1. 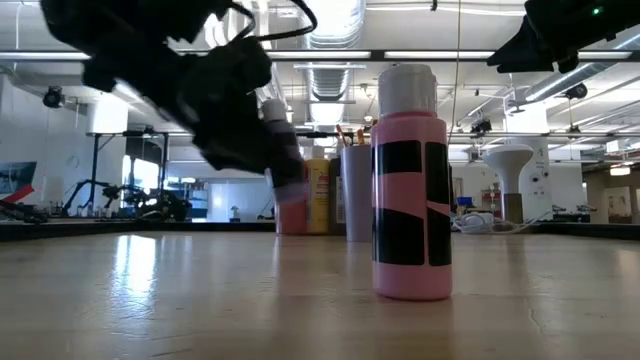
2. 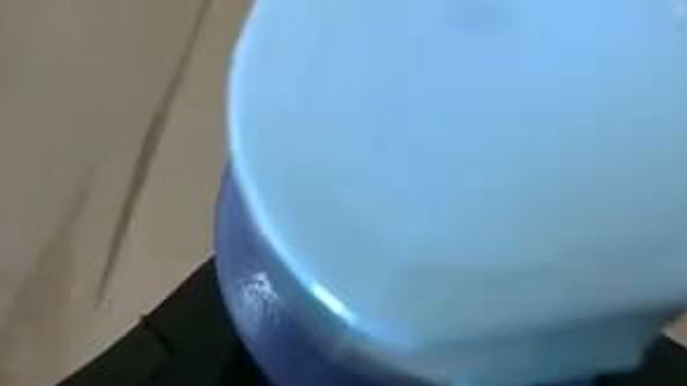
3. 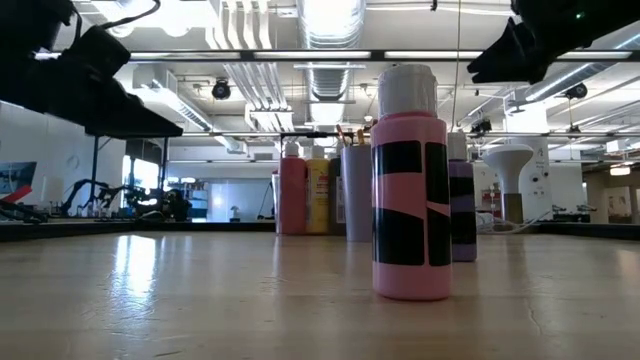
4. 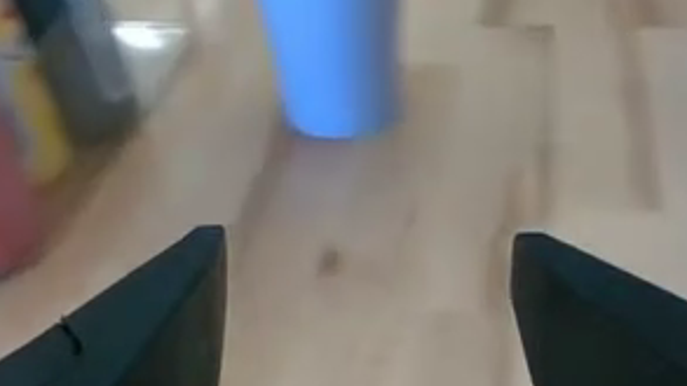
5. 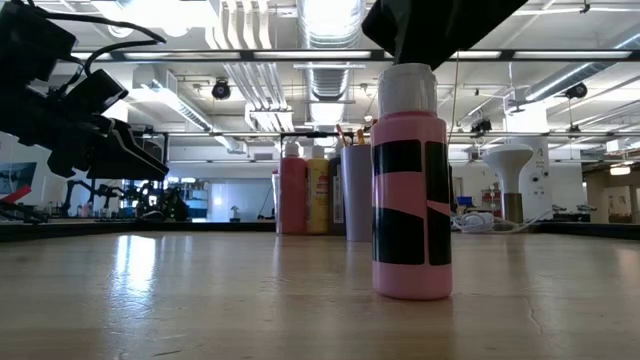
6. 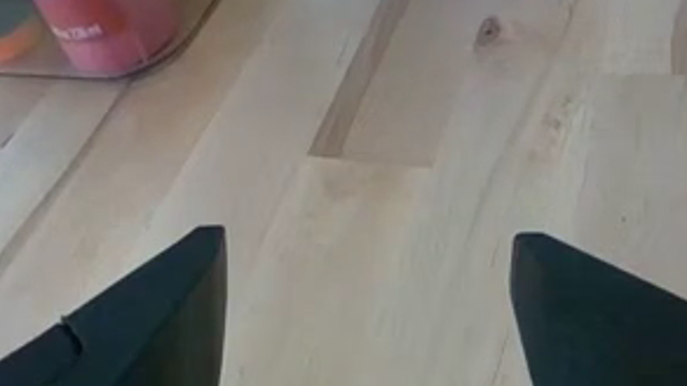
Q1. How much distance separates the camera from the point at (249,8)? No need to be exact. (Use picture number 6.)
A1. 324 millimeters.

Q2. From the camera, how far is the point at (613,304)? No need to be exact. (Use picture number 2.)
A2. 49 millimeters.

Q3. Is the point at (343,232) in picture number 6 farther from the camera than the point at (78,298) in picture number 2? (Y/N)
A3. Y.

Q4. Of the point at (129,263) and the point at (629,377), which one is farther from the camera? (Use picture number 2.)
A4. The point at (129,263).

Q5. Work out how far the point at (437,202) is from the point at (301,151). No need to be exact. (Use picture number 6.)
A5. 54 millimeters.

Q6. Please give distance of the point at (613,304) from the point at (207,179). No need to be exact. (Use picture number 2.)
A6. 158 millimeters.

